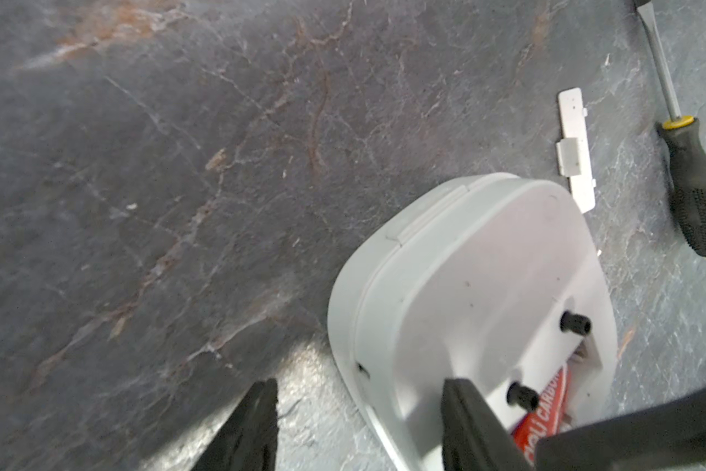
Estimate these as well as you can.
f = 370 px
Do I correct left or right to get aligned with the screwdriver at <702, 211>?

Right

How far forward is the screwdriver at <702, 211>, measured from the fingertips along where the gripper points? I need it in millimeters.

About 124 millimeters

